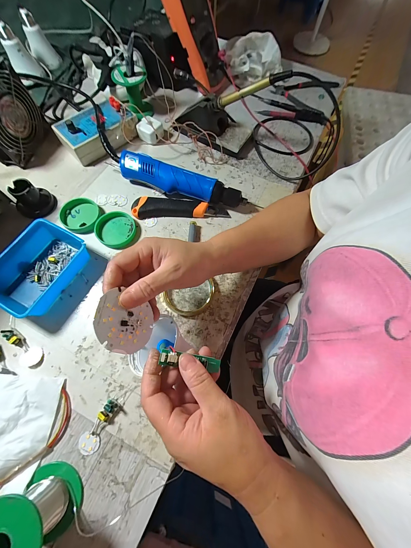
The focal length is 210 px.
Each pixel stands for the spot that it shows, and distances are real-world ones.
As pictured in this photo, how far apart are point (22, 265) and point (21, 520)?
296 millimetres

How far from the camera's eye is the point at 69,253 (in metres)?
0.346

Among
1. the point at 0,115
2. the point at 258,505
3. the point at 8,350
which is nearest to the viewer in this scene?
the point at 258,505

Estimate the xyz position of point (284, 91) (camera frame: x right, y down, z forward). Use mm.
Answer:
(185, -429, 503)

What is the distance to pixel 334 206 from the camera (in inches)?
10.64

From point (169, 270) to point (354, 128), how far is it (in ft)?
3.147

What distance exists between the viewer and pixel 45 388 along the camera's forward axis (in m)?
0.270

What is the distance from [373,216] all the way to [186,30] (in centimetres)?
52.4

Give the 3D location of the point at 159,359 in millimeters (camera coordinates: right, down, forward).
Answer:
(-42, 77, 194)

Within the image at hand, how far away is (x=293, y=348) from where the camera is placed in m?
0.264

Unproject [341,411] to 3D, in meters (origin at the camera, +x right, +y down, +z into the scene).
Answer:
(0.101, 0.102, 0.160)

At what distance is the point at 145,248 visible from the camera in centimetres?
21.4

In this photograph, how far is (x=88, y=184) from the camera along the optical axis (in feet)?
1.338

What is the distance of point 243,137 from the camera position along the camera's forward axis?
0.432 metres

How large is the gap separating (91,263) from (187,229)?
0.166 meters

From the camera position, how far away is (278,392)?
0.248 m

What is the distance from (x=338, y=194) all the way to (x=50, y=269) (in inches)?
16.57

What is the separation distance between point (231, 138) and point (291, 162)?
0.435 ft

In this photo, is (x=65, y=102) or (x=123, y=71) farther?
(x=65, y=102)

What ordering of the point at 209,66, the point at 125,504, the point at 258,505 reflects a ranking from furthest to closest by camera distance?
the point at 209,66 > the point at 125,504 > the point at 258,505

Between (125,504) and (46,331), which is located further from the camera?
(46,331)

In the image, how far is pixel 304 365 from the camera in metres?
0.224

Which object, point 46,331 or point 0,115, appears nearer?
point 46,331
